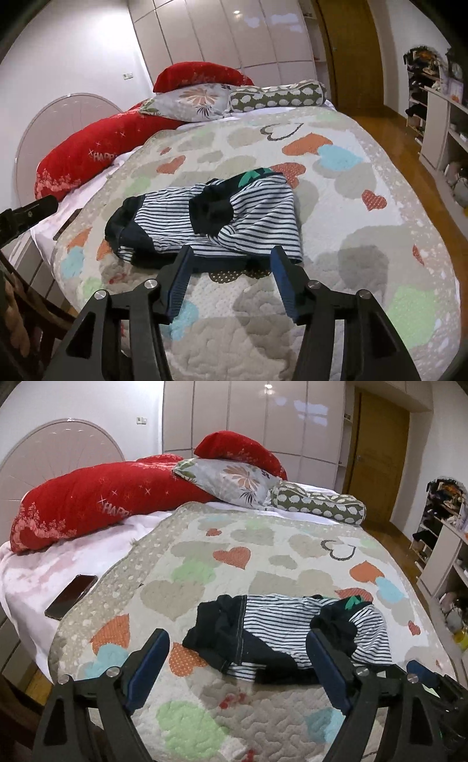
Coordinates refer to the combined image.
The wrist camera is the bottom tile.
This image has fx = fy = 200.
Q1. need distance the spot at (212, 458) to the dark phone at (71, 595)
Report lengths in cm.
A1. 76.6 centimetres or so.

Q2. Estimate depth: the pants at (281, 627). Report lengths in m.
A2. The pants at (281, 627) sits about 0.285 metres away.

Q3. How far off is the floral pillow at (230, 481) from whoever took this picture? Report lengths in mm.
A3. The depth is 724 millimetres.

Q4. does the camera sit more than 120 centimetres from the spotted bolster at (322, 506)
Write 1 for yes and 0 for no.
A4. 0

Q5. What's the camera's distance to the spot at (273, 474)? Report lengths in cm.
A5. 99.2 centimetres or so.

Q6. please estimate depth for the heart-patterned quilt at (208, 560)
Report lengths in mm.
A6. It's 457 millimetres away.

